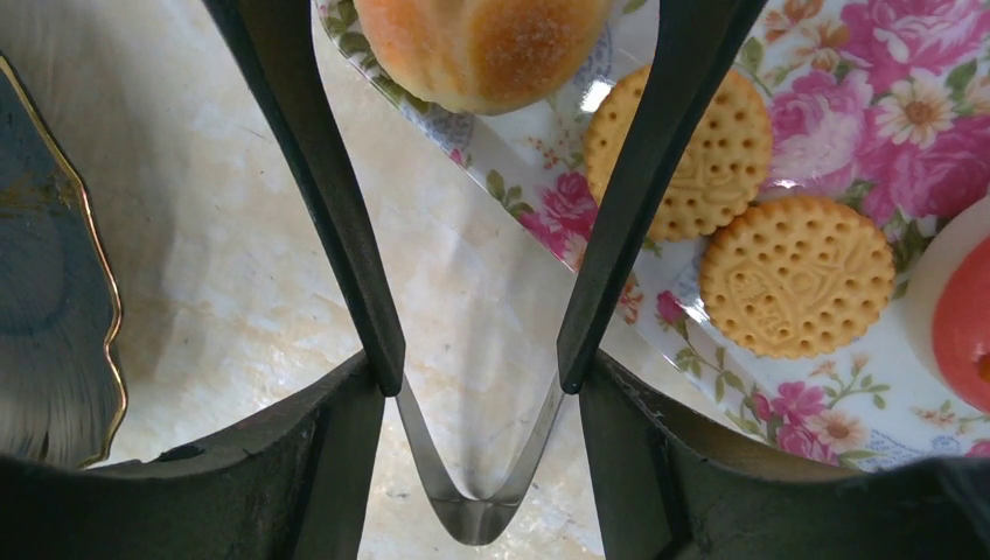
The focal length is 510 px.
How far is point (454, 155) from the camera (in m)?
0.146
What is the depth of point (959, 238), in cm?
12.1
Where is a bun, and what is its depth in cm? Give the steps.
Position in the image: (479, 55)
Opposite edges: (376, 57), (586, 57)
Apparent size = 586 − 376 = 210 px
Physical size ≈ 5.2 cm
Depth = focal length × physical size ÷ apparent size = 510 × 5.2 ÷ 210 = 12.6 cm
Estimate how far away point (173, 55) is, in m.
0.177
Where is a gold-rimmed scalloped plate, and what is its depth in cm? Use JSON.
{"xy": [63, 393], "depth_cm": 23.9}
